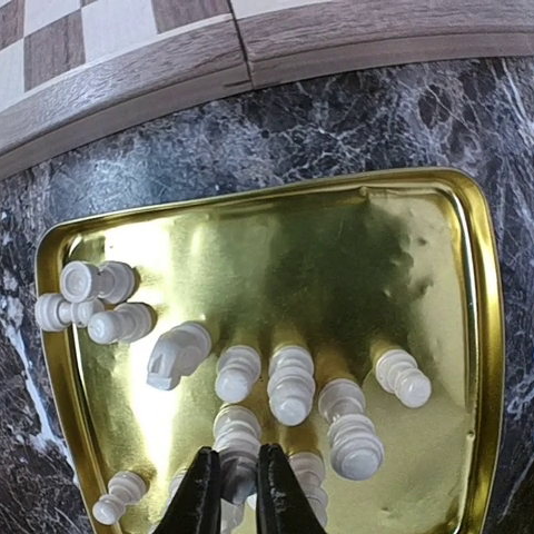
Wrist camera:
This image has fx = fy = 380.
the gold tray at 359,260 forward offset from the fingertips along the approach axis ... 6.0 cm
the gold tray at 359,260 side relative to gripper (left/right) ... Right
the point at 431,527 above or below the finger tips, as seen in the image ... Below
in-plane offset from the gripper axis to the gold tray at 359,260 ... Right by 4.4 cm, up by 3.2 cm
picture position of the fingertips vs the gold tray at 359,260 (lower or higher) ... Lower
